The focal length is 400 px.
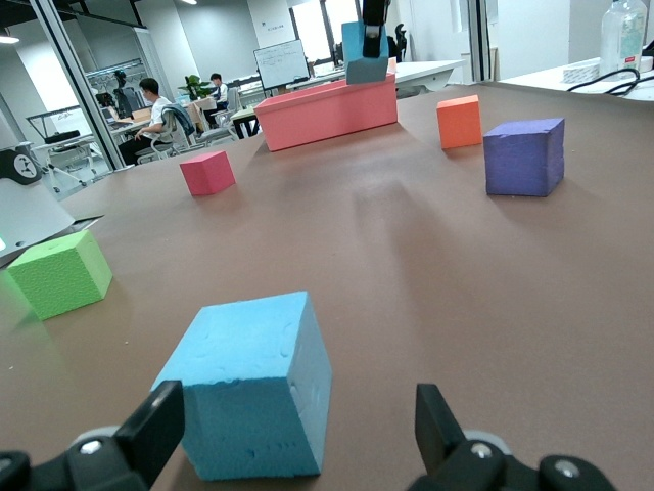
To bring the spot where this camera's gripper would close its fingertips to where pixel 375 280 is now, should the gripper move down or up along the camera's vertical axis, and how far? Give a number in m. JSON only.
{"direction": "up", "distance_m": 0.033}

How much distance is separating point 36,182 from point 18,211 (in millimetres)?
55

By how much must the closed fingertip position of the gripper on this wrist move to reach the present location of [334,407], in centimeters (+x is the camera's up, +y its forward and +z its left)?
(-2.5, 4.5, -1.4)

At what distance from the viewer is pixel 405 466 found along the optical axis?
17.1 centimetres

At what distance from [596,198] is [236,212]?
16.88 inches

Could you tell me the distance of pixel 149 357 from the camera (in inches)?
11.39

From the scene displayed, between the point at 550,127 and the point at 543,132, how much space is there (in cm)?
1.6

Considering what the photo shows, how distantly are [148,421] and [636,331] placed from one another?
0.774 feet

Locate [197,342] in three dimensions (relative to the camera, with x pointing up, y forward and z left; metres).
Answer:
(-0.045, 0.185, 0.062)

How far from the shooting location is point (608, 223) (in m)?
0.313

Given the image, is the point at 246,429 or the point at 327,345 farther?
the point at 327,345

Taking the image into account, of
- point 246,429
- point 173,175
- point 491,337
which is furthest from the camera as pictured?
point 173,175

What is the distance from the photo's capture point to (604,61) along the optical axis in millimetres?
853

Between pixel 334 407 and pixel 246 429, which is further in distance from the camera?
pixel 334 407

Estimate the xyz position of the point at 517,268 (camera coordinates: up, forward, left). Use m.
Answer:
(-0.015, 0.285, -0.136)

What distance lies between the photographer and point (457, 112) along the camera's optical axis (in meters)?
0.584

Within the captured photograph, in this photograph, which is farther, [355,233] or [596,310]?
[355,233]

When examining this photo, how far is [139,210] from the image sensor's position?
0.709 m

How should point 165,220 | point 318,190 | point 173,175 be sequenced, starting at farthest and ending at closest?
point 173,175 → point 165,220 → point 318,190

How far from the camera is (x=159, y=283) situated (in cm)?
40.1

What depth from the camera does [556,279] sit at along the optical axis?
264mm

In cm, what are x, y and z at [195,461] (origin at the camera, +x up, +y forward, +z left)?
(-9.8, 17.9, 6.1)

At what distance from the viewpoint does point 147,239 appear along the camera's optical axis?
0.543 meters

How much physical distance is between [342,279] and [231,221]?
0.256 m

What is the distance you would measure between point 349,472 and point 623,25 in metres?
1.011

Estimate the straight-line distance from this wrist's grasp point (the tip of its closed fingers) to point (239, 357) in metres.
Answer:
0.031

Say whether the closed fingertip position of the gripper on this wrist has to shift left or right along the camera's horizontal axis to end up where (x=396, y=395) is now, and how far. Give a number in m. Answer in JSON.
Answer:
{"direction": "right", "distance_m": 0.046}
